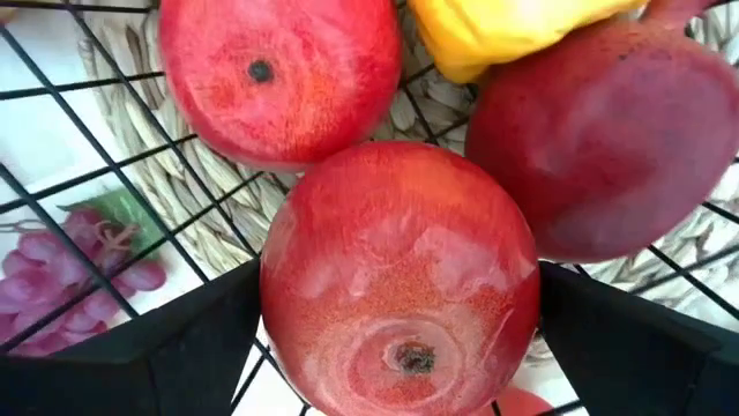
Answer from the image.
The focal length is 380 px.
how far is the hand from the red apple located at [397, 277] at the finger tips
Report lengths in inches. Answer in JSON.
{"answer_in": 1.3}
